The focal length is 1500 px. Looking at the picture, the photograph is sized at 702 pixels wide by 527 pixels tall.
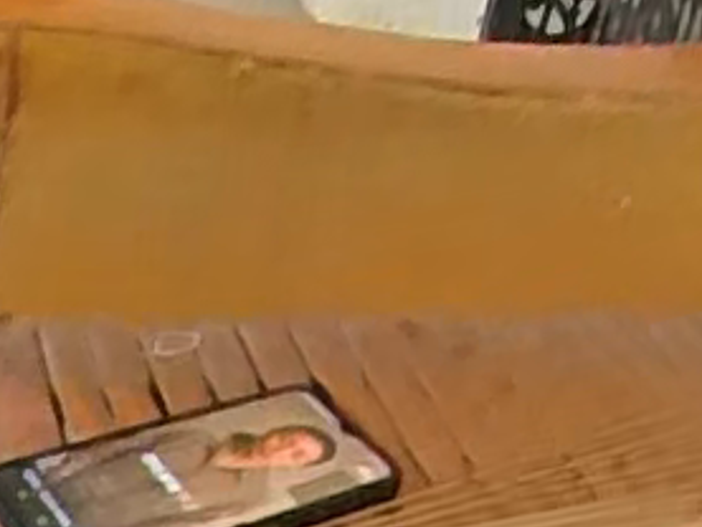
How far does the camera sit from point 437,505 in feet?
2.129

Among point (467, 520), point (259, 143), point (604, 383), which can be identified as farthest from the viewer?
point (604, 383)

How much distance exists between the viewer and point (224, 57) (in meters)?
0.689

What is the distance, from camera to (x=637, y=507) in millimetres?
670

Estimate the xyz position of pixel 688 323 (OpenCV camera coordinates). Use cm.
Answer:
(18.1, 3.2, 83.5)

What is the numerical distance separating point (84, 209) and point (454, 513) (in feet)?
0.753

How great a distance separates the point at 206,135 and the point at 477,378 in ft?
0.609

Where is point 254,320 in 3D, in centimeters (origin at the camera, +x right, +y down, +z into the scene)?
(-4.9, 2.9, 76.6)

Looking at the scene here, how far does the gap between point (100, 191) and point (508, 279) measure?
0.735 feet

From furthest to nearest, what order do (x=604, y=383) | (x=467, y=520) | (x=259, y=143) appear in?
(x=604, y=383), (x=259, y=143), (x=467, y=520)

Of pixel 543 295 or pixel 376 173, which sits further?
pixel 543 295

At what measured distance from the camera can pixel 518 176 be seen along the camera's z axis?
2.526 feet

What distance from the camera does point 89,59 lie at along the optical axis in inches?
25.84

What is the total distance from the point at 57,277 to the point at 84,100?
0.118 metres

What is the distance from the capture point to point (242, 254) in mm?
757

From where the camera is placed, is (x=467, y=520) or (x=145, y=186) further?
(x=145, y=186)

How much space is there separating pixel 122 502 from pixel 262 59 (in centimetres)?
22.1

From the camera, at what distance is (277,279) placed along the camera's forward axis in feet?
2.529

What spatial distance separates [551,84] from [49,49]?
10.26 inches

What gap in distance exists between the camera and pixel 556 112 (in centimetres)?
76.6

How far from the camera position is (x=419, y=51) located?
74.3 centimetres

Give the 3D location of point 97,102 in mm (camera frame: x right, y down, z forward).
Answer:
(-115, -73, 672)
